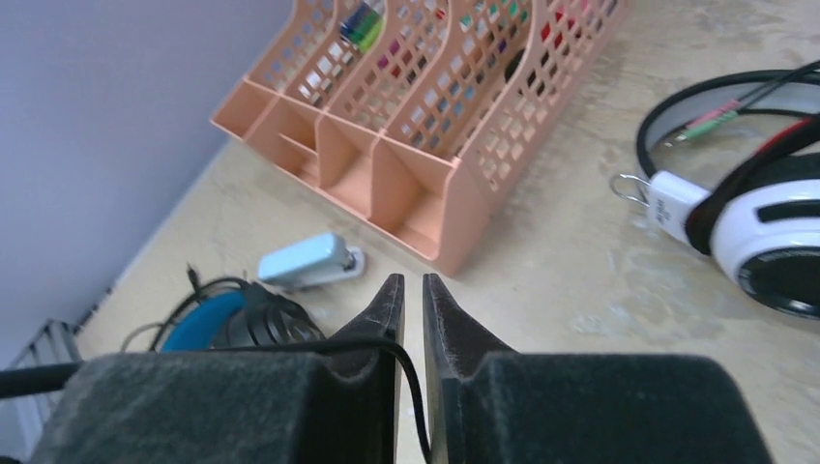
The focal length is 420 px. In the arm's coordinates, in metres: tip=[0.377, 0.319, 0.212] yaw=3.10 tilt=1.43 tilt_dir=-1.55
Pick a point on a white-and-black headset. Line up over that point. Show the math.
White-and-black headset: pixel (746, 222)
Spot straight below the gripper: (528, 381)
Gap right in the image: about 0.141 m
Gap up in the image: about 0.057 m
Image right, in the arm's axes = (cos(yaw), sin(yaw)) = (cos(3.10), sin(3.10)) = (-0.999, 0.042)
Image up, in the arm's axes = (-sin(yaw), cos(yaw)) = (-0.042, -0.999)
Move = gap right * image right + gap up * image up = 0.141 * (-0.999, 0.042) + 0.057 * (-0.042, -0.999) = (-0.143, -0.051) m
Goal = tip + move = (0.377, 0.319) + (-0.143, -0.051) = (0.234, 0.268) m
Length of the move = sqrt((-0.143)^2 + (-0.051)^2) = 0.152 m
Already lined up (within 0.02 m)? 0.152 >= 0.02, so no
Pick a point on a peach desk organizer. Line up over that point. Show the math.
Peach desk organizer: pixel (408, 134)
Spot straight below the gripper: (528, 381)
Gap right in the image: about -0.065 m
Gap up in the image: about 0.203 m
Image right, in the arm's axes = (cos(yaw), sin(yaw)) = (cos(3.10), sin(3.10)) = (-0.999, 0.042)
Image up, in the arm's axes = (-sin(yaw), cos(yaw)) = (-0.042, -0.999)
Move = gap right * image right + gap up * image up = -0.065 * (-0.999, 0.042) + 0.203 * (-0.042, -0.999) = (0.056, -0.206) m
Goal = tip + move = (0.377, 0.319) + (0.056, -0.206) = (0.433, 0.113) m
Length of the move = sqrt(0.056^2 + (-0.206)^2) = 0.213 m
Already lined up (within 0.02 m)? 0.213 >= 0.02, so no
